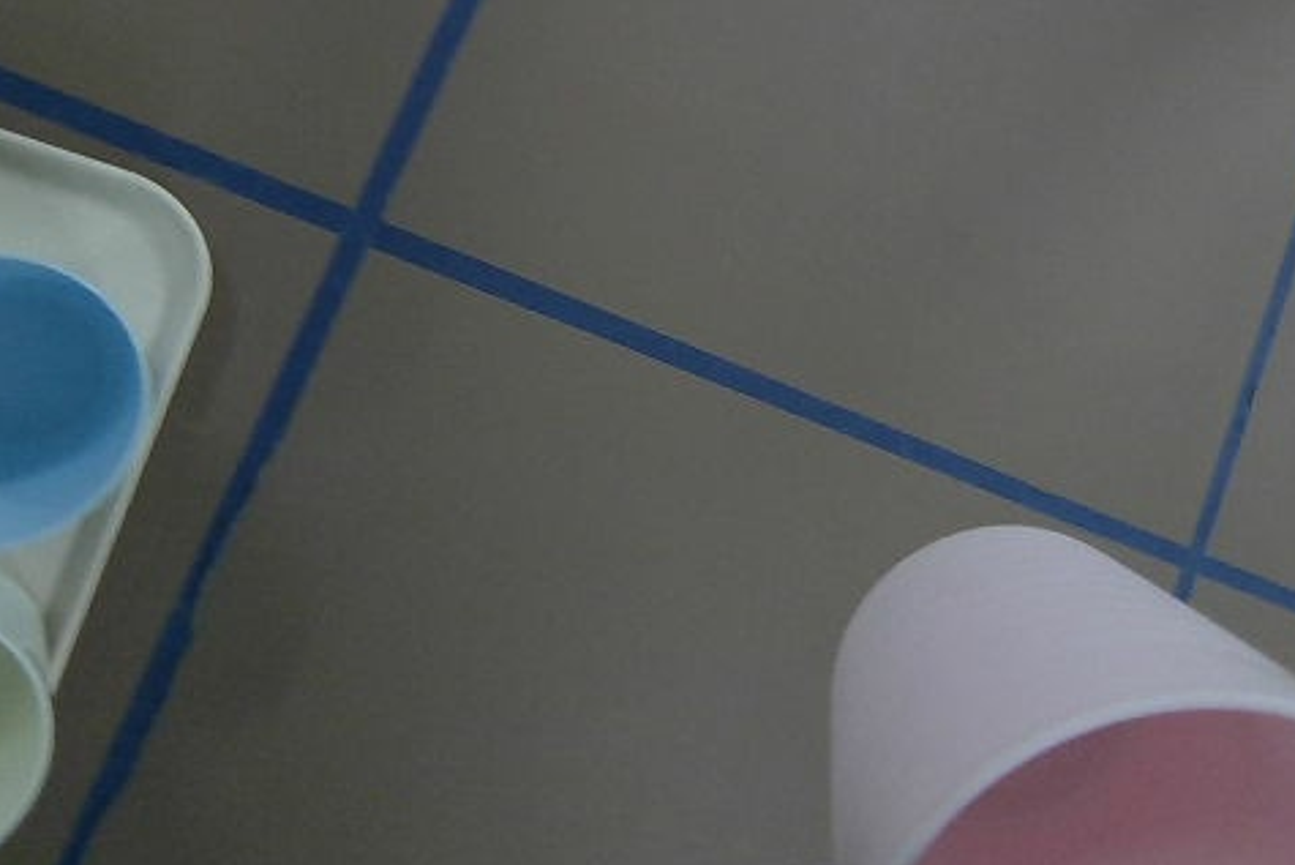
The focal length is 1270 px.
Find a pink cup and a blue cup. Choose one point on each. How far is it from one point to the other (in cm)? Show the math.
Pink cup: pixel (1067, 776), depth ≈ 20.6 cm
Blue cup: pixel (17, 380), depth ≈ 37.5 cm
Difference across the image ≈ 27.4 cm
Depth difference = 37.5 − 20.6 = 16.9 cm
Total distance = √(difference across the image² + depth difference²) = √(27.4² + 16.9²) = 32.2 cm
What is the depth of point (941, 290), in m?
0.523
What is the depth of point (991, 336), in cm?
53.5
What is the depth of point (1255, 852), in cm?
18.6
